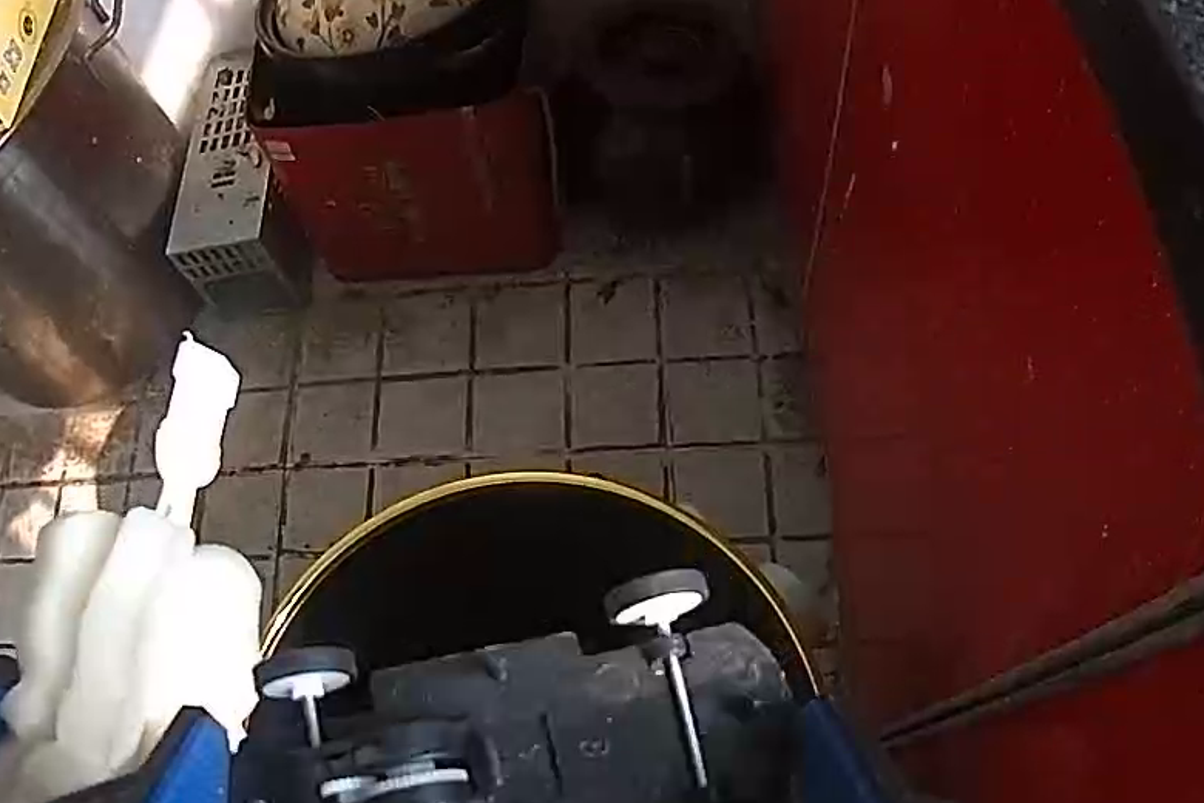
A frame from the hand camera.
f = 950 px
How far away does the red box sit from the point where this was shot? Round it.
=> The red box appears at a camera distance of 0.88 m.
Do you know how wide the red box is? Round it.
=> Measured across, the red box comes to 0.26 m.
